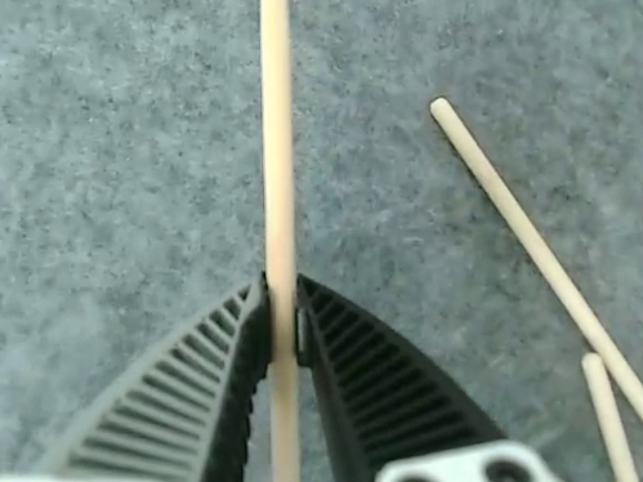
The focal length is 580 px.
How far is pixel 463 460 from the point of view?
0.251 ft

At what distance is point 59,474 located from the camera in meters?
0.079

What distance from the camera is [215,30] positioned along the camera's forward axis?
0.560ft

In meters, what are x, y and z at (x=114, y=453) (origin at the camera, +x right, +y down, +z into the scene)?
(-0.029, 0.029, 0.083)

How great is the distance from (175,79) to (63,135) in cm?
3.4

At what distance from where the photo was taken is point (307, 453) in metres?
0.159

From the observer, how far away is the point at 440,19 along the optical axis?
18.3 centimetres

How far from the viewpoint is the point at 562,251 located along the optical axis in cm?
17.9

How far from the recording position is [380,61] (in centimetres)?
17.7

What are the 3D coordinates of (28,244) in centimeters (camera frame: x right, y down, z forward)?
(-7.6, 0.1, 15.5)

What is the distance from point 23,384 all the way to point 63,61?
0.087m

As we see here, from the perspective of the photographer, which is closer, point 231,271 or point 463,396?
point 463,396

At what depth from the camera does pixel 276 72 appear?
13.2cm

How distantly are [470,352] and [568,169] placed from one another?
0.219 feet

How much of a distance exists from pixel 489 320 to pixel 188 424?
10.9 cm

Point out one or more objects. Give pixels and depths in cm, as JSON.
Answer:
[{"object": "grey desk", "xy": [74, 101], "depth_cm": 16.2}, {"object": "chopstick", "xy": [275, 101], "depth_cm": 13.2}]

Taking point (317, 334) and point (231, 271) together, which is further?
point (231, 271)

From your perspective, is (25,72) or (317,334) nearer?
(317,334)
